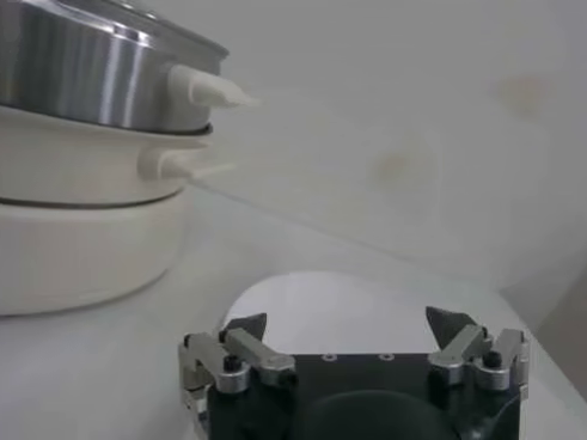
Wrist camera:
Of pixel x=171, y=73 and pixel x=12, y=397, the one farther from the camera is pixel x=171, y=73.
The real-world distance between pixel x=586, y=416 and pixel x=12, y=397 is approximately 49.6 centimetres.
The estimated depth of pixel x=586, y=416 from the camera is 37.5 centimetres.
By my estimate, pixel x=273, y=144 is 66.3 centimetres from the camera.
